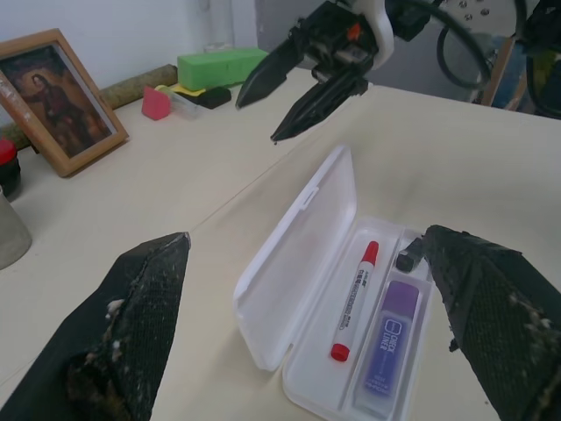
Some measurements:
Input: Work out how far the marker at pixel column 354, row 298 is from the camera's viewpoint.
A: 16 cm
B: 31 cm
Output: B
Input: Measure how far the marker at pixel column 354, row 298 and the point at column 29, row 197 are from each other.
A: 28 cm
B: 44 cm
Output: B
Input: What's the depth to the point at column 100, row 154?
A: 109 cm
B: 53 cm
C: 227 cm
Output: B
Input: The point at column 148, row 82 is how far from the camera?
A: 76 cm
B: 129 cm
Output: A
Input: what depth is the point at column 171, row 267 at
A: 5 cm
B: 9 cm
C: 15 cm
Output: B
